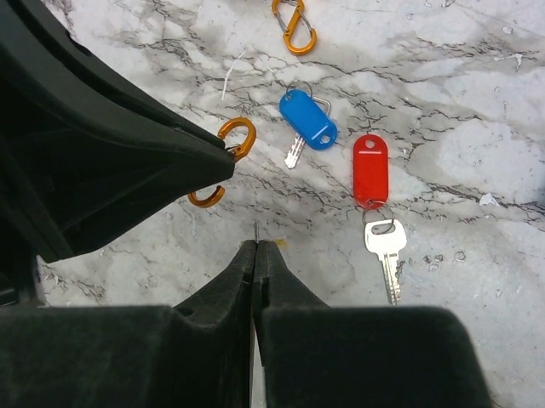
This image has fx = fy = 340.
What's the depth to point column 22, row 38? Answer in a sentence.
I'd estimate 72mm.
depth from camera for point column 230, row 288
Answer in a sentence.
I'd estimate 90mm.
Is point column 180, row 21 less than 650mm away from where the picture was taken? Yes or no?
yes
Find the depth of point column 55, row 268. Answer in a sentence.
The camera is 267mm from point column 55, row 268.
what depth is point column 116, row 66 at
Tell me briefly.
Depth: 276mm.
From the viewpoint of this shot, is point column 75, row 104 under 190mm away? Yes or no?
yes
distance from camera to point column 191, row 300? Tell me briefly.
Roughly 82mm.
